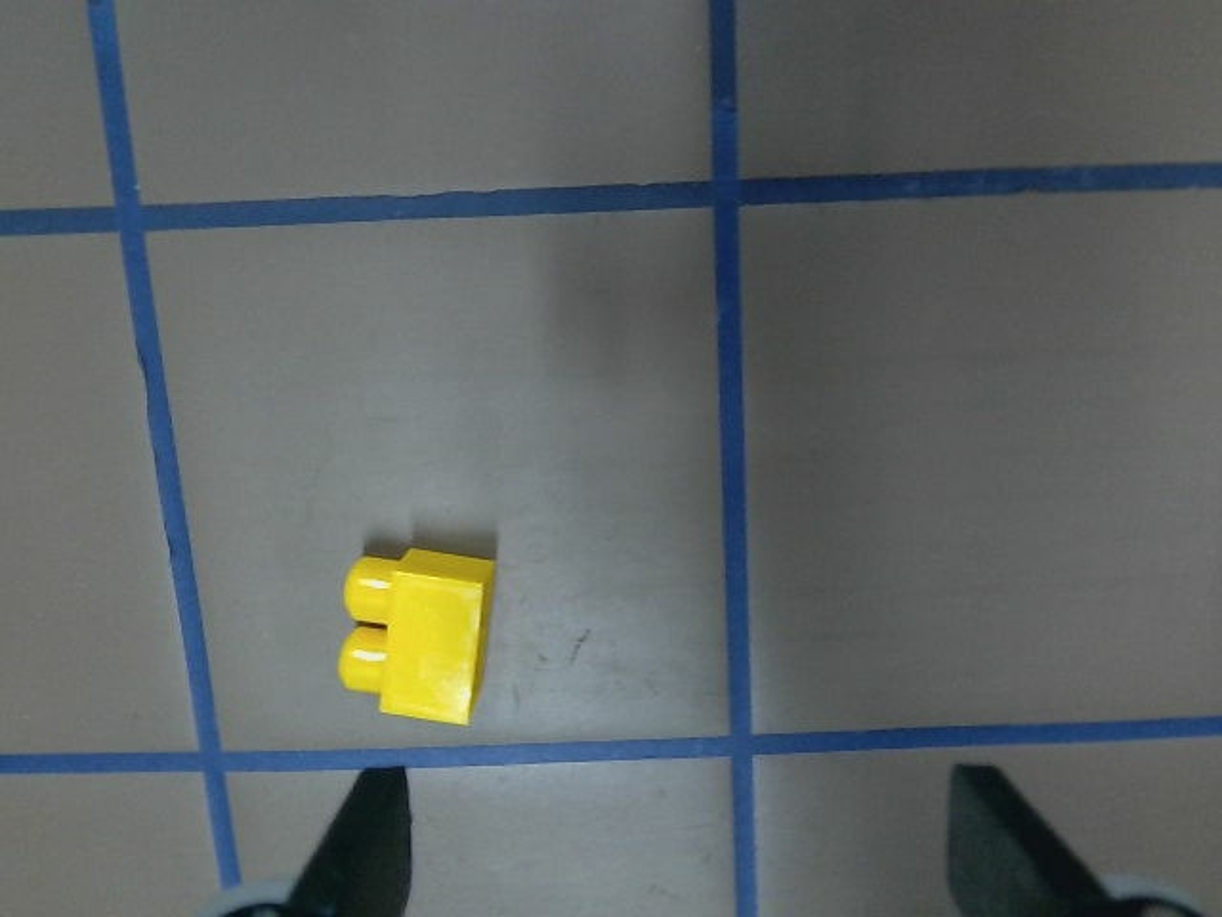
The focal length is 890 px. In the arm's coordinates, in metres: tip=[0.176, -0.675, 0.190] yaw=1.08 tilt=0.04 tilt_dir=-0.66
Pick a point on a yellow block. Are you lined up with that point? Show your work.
Yellow block: at (417, 606)
Spot straight below the gripper: (652, 528)
Error right in the image ~ -0.093 m
Error up in the image ~ -0.025 m
Image right, in the arm's axes = (cos(yaw), sin(yaw)) = (cos(1.08), sin(1.08)) = (0.471, 0.882)
Image up, in the arm's axes = (-sin(yaw), cos(yaw)) = (-0.882, 0.471)
Move = error right * image right + error up * image up = -0.093 * (0.471, 0.882) + (-0.025) * (-0.882, 0.471) = (-0.022, -0.094) m
New position = tip + move = (0.176, -0.675) + (-0.022, -0.094) = (0.154, -0.769) m
Length of the move = sqrt((-0.022)**2 + (-0.094)**2) = 0.097 m
Lined up (within 0.02 m)? 0.097 >= 0.02, so no
